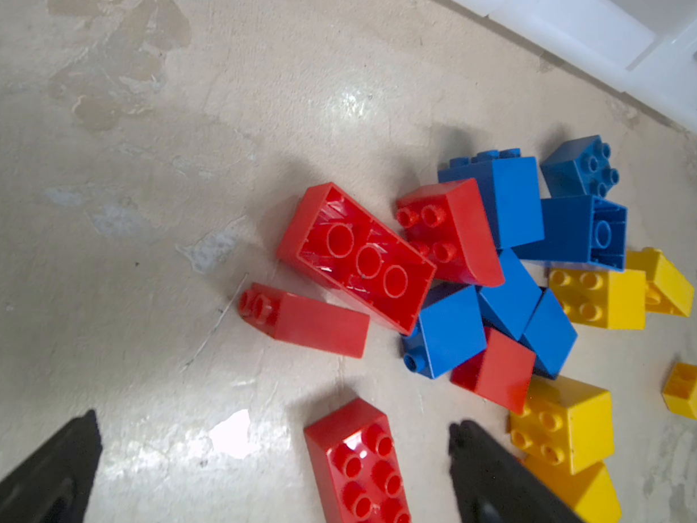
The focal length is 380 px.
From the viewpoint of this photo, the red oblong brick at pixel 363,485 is 16.9 cm away.
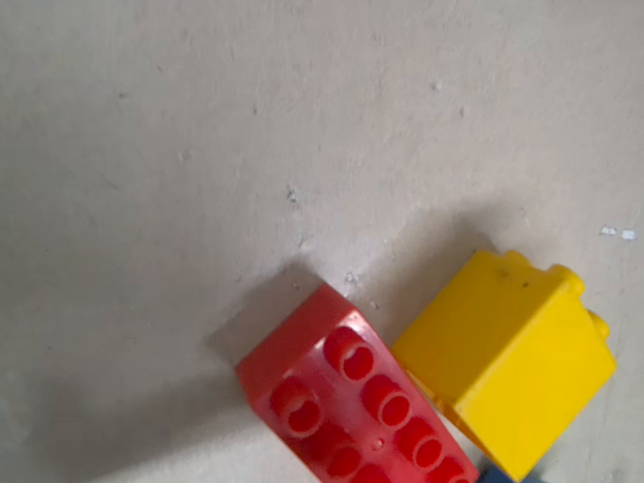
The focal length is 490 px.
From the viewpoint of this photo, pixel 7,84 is 9.4 cm away.
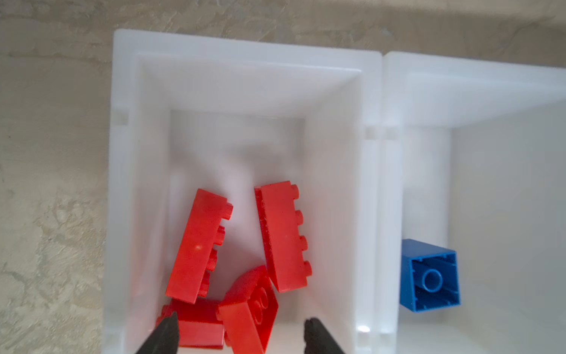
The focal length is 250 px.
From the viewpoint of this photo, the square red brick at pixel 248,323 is 14.2 cm away.
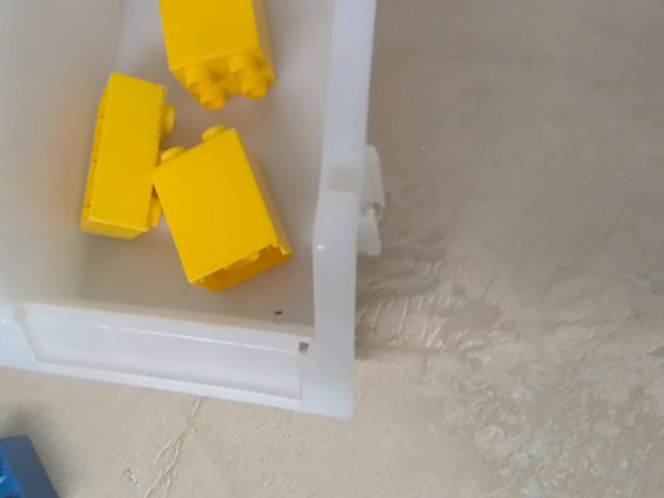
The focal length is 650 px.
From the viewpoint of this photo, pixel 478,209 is 23.5 cm away.
